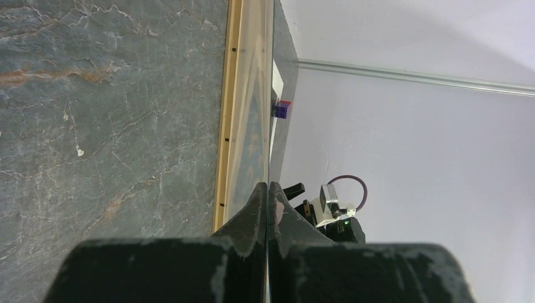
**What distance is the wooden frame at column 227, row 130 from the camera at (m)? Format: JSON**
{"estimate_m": 0.39}

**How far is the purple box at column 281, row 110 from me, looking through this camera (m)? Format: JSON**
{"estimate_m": 0.72}

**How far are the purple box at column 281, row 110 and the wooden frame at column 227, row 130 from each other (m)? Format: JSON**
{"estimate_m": 0.35}

